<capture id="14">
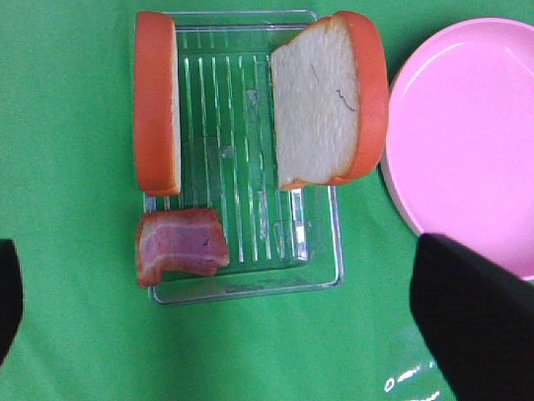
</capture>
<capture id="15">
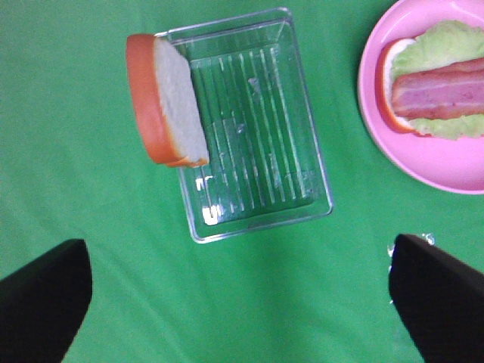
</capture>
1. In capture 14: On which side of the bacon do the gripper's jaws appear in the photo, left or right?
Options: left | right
right
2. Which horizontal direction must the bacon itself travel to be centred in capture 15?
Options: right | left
left
